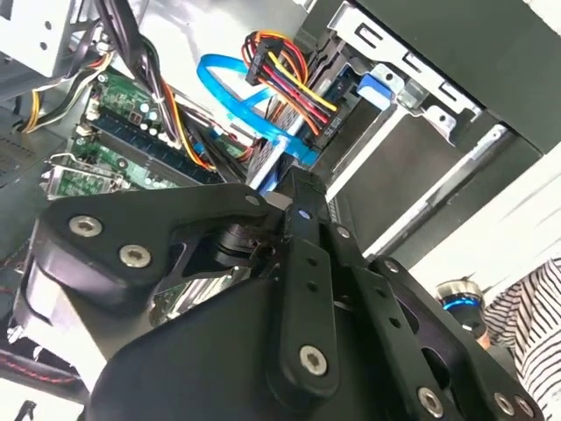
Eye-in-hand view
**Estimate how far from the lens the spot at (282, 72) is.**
6.8 in.

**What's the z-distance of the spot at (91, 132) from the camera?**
12.6 in.

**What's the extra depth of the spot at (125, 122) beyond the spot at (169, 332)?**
10.2 in.

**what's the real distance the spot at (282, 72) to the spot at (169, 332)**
5.6 in.

